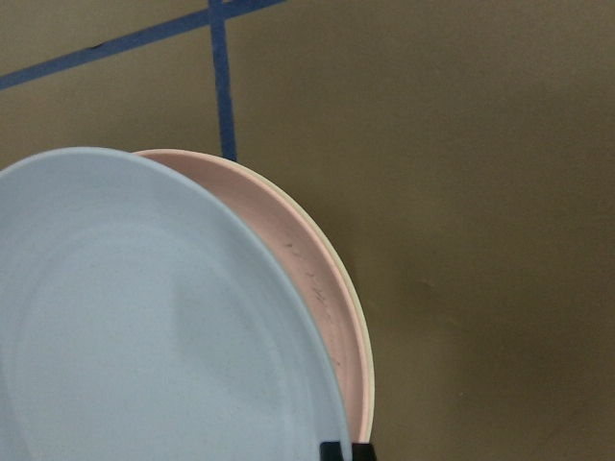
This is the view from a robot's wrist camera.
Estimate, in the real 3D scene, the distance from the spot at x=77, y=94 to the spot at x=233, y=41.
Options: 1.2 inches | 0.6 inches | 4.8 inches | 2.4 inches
4.8 inches
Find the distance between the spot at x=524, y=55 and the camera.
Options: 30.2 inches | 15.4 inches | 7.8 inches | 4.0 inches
7.8 inches
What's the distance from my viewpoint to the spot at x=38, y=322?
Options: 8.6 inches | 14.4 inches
8.6 inches
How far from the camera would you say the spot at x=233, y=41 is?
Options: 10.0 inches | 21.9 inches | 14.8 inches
10.0 inches
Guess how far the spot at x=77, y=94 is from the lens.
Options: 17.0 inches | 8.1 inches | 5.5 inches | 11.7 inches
11.7 inches
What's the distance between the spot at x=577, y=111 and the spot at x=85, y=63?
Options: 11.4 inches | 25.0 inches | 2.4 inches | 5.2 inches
11.4 inches
